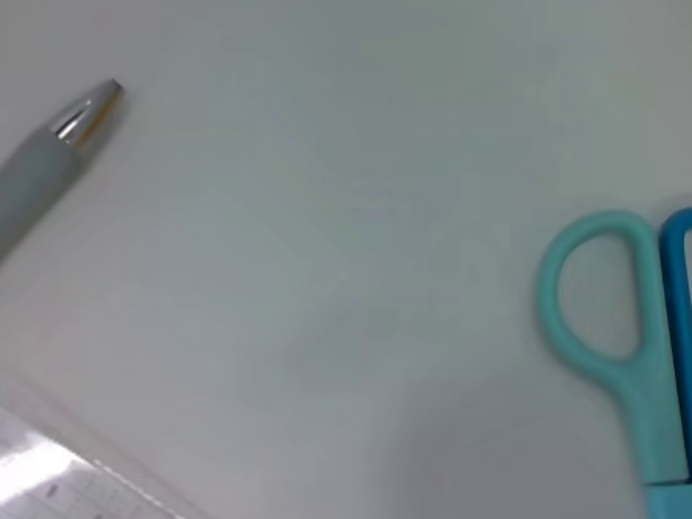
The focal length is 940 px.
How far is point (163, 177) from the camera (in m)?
0.20
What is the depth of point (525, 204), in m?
0.20
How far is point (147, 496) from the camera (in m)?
0.18
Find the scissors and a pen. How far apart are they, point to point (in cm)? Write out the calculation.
Scissors: at (670, 390), depth ≈ 18.9 cm
Pen: at (49, 160), depth ≈ 19.2 cm
Gap in the image plane ≈ 13.3 cm
Depth gap = 19.2 - 18.9 = 0.3 cm
Straight-line distance = sqrt(gap in the image plane^2 + depth gap^2) = sqrt(13.3^2 + 0.3^2) = 13.3 cm
